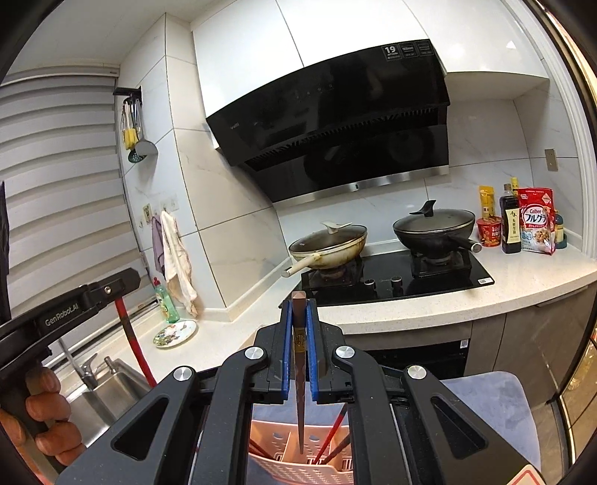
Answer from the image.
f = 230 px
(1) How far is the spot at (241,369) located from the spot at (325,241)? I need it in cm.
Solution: 78.6 cm
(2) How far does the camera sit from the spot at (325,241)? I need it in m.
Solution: 0.843 m
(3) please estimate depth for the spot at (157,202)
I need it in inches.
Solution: 31.2 in
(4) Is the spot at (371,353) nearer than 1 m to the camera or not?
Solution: Yes
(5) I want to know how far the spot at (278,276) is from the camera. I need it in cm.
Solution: 116.0 cm
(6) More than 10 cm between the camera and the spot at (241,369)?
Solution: No
